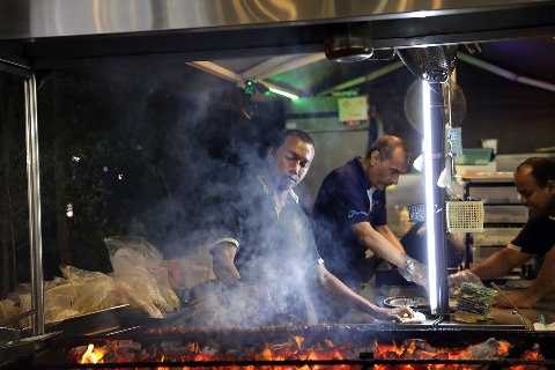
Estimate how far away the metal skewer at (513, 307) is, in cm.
324.7
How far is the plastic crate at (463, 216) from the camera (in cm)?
307.4
